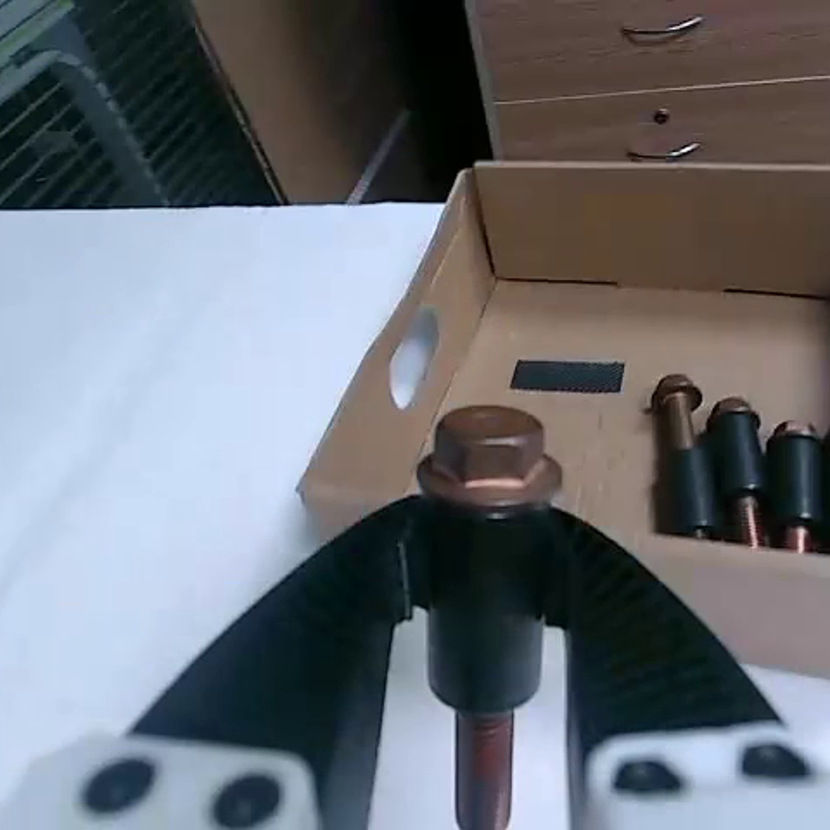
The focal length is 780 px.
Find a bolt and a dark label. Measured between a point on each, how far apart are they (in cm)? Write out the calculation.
Bolt: at (488, 455), depth ≈ 11.5 cm
Dark label: at (569, 374), depth ≈ 35.3 cm
Gap across the image ≈ 3.8 cm
Depth gap = 35.3 - 11.5 = 23.8 cm
Total distance = sqrt(gap across the image^2 + depth gap^2) = sqrt(3.8^2 + 23.8^2) = 24.1 cm
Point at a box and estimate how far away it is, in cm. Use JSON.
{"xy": [810, 614], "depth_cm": 22.2}
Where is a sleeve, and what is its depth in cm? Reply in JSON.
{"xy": [485, 604], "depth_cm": 12.2}
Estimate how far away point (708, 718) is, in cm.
8.4
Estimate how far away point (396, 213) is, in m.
0.465
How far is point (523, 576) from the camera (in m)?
0.122
